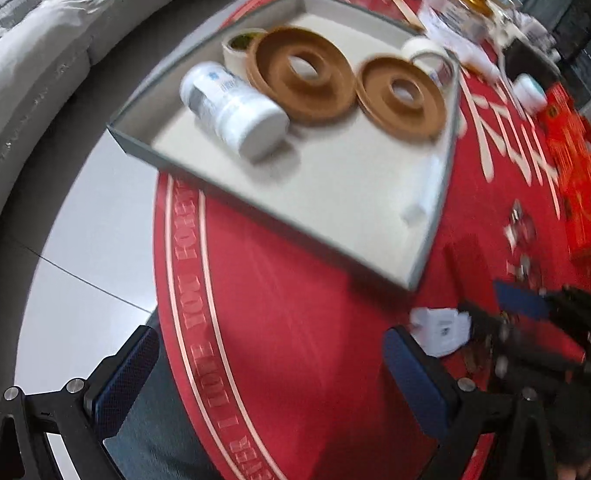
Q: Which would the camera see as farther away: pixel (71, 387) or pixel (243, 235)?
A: pixel (243, 235)
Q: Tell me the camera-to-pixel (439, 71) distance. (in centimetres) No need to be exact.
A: 19
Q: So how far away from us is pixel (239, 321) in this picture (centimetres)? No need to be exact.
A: 14
